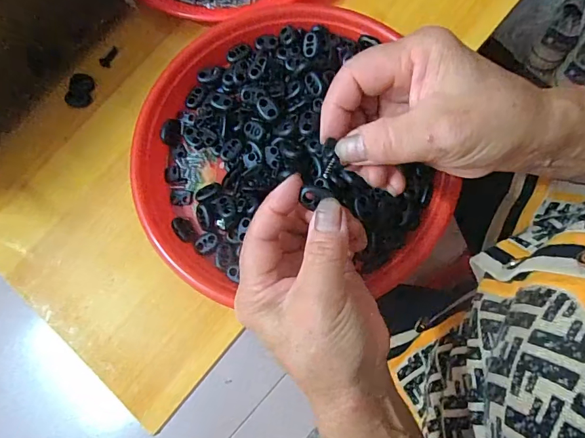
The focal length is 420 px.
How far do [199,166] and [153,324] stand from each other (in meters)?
0.126

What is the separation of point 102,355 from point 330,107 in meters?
0.244

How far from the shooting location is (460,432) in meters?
0.293

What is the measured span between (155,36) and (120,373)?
27.7cm

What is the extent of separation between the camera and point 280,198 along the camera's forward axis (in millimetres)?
224

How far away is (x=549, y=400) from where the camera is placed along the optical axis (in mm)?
177

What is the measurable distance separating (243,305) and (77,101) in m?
0.255

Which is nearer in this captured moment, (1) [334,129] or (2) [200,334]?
(1) [334,129]

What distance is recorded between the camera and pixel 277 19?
0.335 metres

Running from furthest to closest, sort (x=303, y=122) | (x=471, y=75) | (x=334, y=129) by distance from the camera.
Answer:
(x=303, y=122)
(x=334, y=129)
(x=471, y=75)

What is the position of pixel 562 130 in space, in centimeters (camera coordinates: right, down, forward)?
(13.6, -4.5, 21.2)

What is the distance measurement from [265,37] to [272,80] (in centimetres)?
4.6

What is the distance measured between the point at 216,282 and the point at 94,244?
0.382 feet

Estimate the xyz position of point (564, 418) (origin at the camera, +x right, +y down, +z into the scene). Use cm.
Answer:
(10.9, 8.0, 16.9)

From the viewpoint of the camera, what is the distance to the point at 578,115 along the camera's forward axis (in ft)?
0.699

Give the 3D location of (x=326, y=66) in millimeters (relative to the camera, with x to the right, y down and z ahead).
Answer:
(26, -116, 318)

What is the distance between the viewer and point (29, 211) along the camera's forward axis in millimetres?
345

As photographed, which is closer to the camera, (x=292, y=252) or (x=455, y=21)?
(x=292, y=252)

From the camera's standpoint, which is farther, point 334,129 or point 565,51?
point 565,51

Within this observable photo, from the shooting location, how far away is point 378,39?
0.323m

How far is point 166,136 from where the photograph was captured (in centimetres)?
33.2

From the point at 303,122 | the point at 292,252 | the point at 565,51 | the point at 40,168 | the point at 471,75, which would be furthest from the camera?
the point at 565,51

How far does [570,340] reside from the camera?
0.187 m
